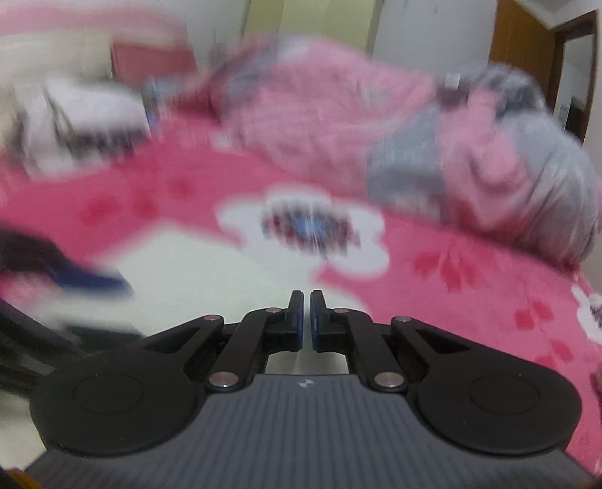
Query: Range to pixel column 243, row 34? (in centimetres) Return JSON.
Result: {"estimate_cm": 196.6}
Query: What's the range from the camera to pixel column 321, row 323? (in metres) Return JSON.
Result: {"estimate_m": 0.094}
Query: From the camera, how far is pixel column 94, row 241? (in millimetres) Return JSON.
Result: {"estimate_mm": 274}
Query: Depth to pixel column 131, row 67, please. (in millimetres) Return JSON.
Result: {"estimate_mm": 1015}
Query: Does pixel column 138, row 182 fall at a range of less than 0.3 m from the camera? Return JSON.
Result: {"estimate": false}
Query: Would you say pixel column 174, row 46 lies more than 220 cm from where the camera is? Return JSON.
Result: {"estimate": false}
